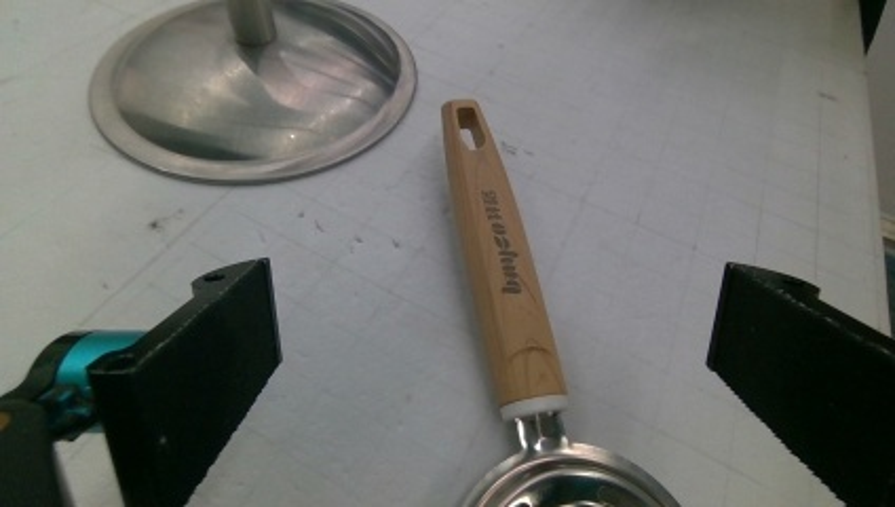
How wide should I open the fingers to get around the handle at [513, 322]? 21 mm
